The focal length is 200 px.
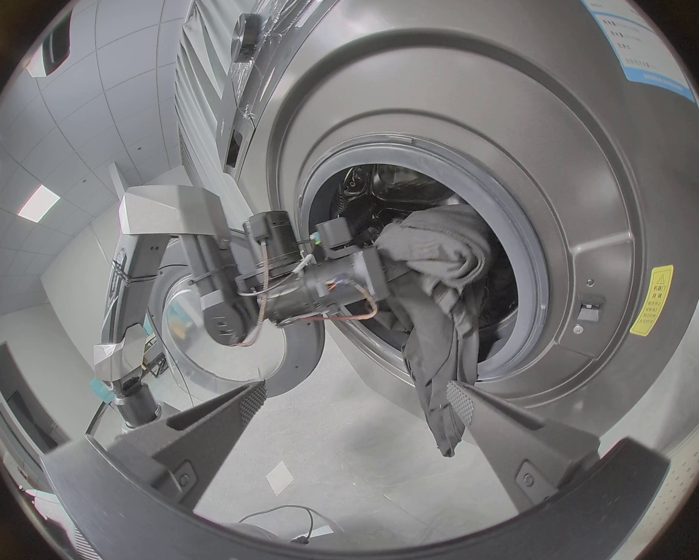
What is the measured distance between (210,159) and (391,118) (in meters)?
2.058

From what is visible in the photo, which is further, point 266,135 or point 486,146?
point 266,135

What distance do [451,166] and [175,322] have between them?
0.542 metres

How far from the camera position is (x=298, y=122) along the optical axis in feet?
0.536

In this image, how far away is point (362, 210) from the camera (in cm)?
50.2

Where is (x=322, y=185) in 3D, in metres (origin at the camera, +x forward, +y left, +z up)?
(0.200, 0.030, 0.102)

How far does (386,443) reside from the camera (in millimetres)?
439

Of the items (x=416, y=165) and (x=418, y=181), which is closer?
(x=416, y=165)

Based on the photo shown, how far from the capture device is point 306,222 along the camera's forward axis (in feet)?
0.864

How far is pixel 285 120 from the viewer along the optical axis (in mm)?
167

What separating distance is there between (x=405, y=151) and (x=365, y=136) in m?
0.037

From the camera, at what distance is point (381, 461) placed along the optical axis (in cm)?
39.8

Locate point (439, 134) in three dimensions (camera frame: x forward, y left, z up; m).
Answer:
(0.099, -0.056, 0.091)

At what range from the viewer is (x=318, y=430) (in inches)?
21.99

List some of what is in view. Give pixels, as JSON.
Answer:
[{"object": "hanging cloth", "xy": [435, 358]}]

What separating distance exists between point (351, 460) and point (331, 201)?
0.641 meters

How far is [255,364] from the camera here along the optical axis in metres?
0.422

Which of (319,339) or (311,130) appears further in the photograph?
(319,339)
